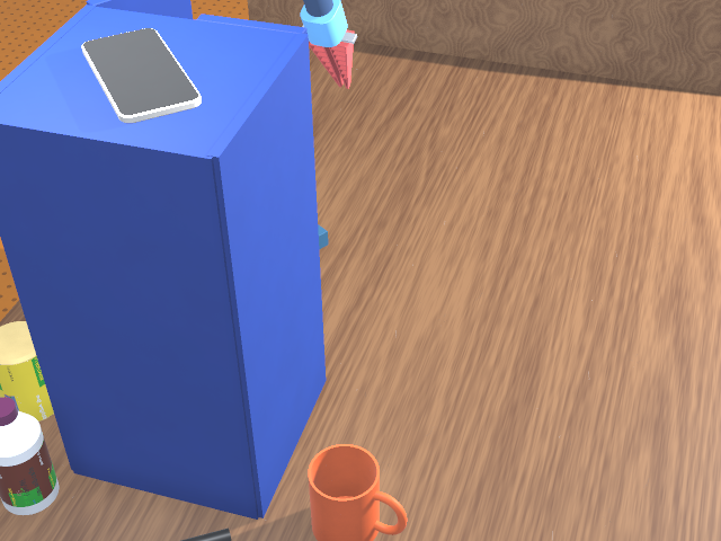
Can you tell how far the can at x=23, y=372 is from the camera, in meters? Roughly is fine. 1.22m
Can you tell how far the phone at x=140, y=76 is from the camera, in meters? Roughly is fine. 0.94m
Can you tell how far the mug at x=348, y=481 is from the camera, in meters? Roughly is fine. 1.16m
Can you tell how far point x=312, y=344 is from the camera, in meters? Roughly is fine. 1.23m
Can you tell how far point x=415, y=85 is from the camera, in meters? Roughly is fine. 1.88m
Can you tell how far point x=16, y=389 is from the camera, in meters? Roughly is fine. 1.23m
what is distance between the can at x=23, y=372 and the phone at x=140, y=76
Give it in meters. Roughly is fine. 0.45m
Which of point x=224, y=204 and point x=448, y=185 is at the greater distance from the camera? Point x=448, y=185
